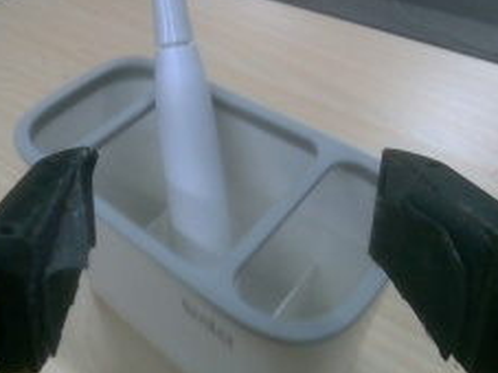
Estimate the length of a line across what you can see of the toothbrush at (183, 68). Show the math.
Real size ≈ 1.8 cm
Edge pixels: (154, 72), (200, 66)
Apparent size = √((200 − 154)² + (72 − 66)²) = 46 px
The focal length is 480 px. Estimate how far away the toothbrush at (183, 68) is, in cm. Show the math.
Depth = focal length × real size ÷ apparent size = 480 × 1.8 ÷ 46 = 18.8 cm
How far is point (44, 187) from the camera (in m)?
0.08
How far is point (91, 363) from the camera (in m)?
0.24
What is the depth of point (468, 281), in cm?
7.0
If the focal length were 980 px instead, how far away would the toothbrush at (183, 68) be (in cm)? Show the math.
Depth = focal length × real size ÷ apparent size = 980 × 1.8 ÷ 46 = 38.3 cm
